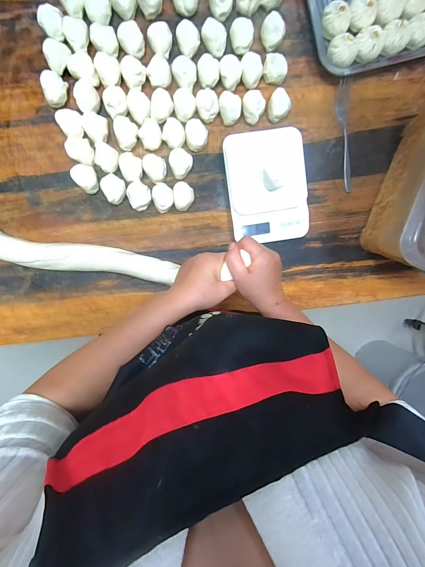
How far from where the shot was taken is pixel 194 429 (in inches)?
7.50

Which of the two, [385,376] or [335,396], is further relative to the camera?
[385,376]

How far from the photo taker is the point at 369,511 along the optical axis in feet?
0.503

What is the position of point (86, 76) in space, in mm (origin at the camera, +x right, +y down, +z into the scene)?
(-222, -363, 479)

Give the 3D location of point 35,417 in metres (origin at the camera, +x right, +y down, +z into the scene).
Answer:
(-0.166, 0.126, 0.256)

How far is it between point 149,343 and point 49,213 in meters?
0.368

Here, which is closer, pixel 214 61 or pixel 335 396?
pixel 335 396

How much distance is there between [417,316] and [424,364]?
18.89 inches

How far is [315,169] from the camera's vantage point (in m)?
0.531

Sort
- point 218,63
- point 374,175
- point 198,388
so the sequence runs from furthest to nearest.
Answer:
point 374,175 → point 218,63 → point 198,388

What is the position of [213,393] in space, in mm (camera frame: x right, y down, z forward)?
(1, 88, 220)

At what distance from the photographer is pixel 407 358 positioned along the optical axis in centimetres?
128.5

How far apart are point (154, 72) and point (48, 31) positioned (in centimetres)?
18.5

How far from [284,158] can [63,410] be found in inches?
19.64

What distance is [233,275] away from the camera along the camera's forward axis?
38.9 cm

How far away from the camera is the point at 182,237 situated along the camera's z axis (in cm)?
54.5

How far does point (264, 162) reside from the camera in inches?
19.44

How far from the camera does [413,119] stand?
525 millimetres

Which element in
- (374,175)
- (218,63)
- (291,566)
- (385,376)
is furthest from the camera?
(385,376)

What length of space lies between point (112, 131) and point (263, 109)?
279mm

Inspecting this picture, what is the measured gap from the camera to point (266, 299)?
38.7cm

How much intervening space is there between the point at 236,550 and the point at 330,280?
50.7cm

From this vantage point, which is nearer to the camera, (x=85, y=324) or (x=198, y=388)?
(x=198, y=388)
